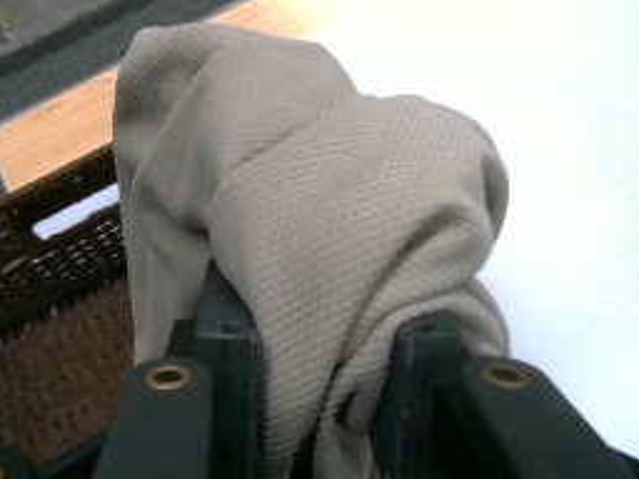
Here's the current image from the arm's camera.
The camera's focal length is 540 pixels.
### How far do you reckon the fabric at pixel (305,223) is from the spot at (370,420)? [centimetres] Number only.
3.3

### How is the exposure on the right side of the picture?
It is very bright and looks washed out.

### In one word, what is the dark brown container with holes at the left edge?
Basket

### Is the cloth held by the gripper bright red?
No, it's a greyish beige.

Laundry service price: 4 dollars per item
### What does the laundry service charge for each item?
It charges 4 dollars per item.

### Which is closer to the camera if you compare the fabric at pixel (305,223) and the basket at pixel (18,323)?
fabric

